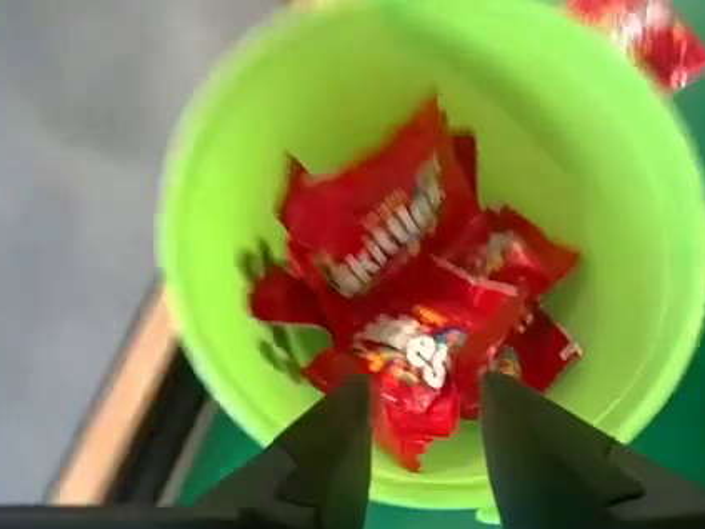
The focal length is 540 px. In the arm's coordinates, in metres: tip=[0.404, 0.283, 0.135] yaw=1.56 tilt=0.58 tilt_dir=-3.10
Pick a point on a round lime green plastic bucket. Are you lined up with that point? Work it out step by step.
Round lime green plastic bucket: pixel (589, 164)
Spot straight below the gripper: (426, 408)
Error right in the image ≈ 0.056 m
Error up in the image ≈ 0.081 m
Image right, in the arm's axes = (cos(yaw), sin(yaw)) = (cos(1.56), sin(1.56)) = (0.011, 1.000)
Image up, in the arm's axes = (-sin(yaw), cos(yaw)) = (-1.000, 0.011)
Move = error right · image right + error up · image up = 0.056 · (0.011, 1.000) + 0.081 · (-1.000, 0.011) = (-0.080, 0.057) m
New position = tip + move = (0.404, 0.283) + (-0.080, 0.057) = (0.324, 0.340) m
Distance to move = √((-0.080)² + 0.057²) = 0.098 m
Lined up (within 0.02 m)? 0.098 ≥ 0.02, so no
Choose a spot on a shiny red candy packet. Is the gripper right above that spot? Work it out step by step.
Shiny red candy packet: pixel (644, 25)
Spot straight below the gripper: (426, 408)
Error right in the image ≈ 0.120 m
Error up in the image ≈ 0.197 m
Image right, in the arm's axes = (cos(yaw), sin(yaw)) = (cos(1.56), sin(1.56)) = (0.011, 1.000)
Image up, in the arm's axes = (-sin(yaw), cos(yaw)) = (-1.000, 0.011)
Move = error right · image right + error up · image up = 0.120 · (0.011, 1.000) + 0.197 · (-1.000, 0.011) = (-0.196, 0.122) m
New position = tip + move = (0.404, 0.283) + (-0.196, 0.122) = (0.208, 0.405) m
Distance to move = √((-0.196)² + 0.122²) = 0.231 m
Lined up (within 0.02 m)? 0.231 ≥ 0.02, so no
